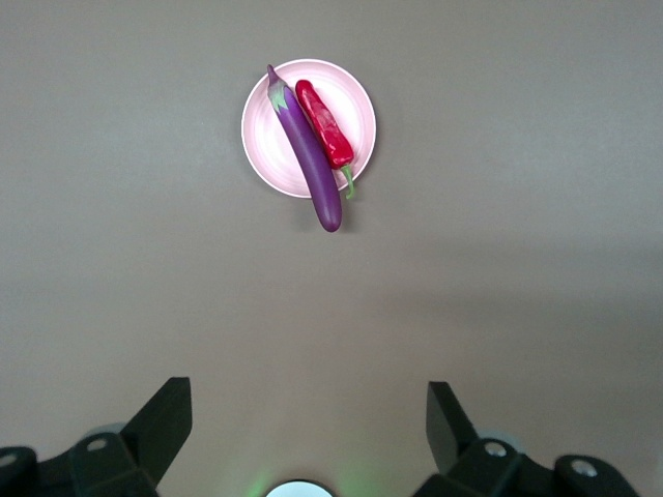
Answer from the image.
Q: is the surface at (96, 479) more distant from the lens than the chili at (326, 126)
a: No
b: Yes
A: a
Q: Which has the lower depth value, the eggplant at (308, 155) or the surface at (64, 450)?
a: the surface at (64, 450)
b: the eggplant at (308, 155)
A: b
Q: Could you estimate how far the surface at (352, 211) is from the camera?
a: 161.4 cm
b: 257.8 cm
c: 101.1 cm
d: 63.3 cm
A: d
